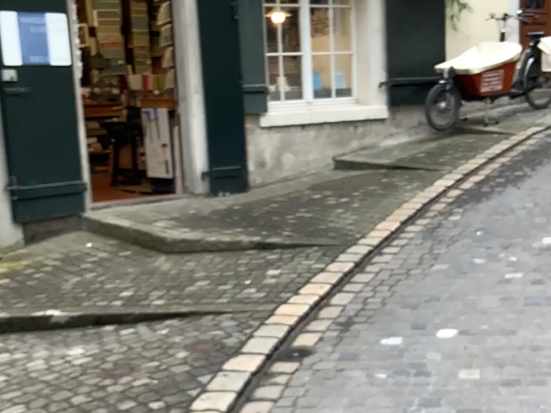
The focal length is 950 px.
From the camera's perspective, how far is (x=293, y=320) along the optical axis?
16.3 ft

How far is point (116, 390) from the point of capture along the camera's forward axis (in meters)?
4.13

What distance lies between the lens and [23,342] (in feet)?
16.4

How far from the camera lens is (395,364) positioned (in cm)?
423
